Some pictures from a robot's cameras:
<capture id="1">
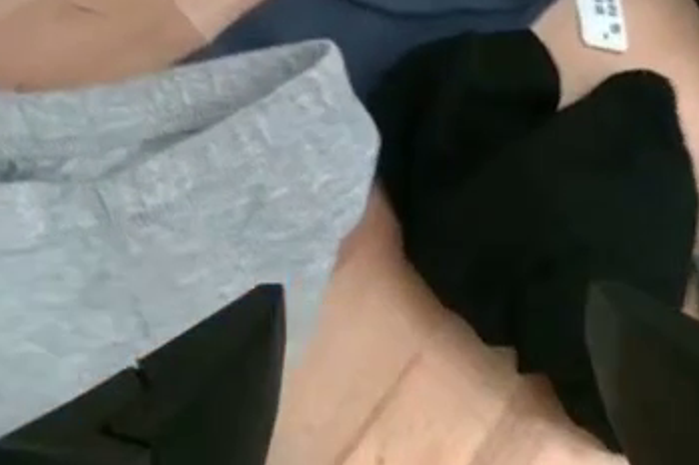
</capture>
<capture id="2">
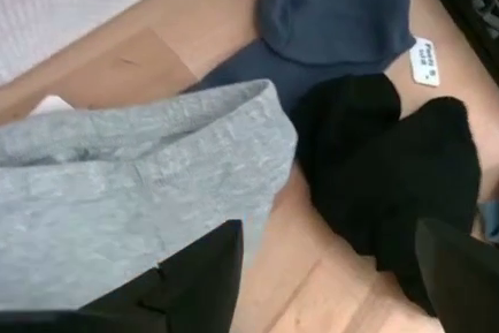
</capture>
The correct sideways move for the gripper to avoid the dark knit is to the left.
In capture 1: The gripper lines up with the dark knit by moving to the right.
